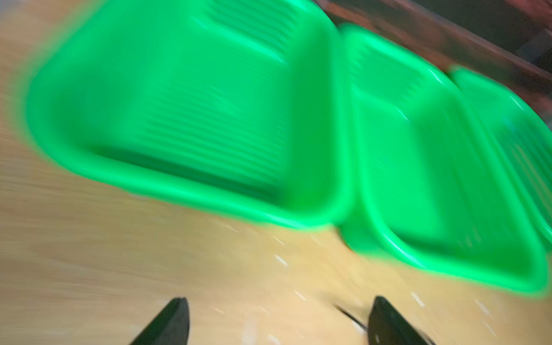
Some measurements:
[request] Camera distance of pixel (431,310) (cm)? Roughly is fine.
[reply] 32 cm.
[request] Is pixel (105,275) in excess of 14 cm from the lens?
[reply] Yes.
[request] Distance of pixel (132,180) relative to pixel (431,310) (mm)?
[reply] 371 mm.
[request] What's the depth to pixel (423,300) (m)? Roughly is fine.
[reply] 0.33 m.
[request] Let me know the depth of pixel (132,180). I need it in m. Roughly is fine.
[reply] 0.17 m.
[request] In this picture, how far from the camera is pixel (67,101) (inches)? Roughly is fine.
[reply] 8 in.
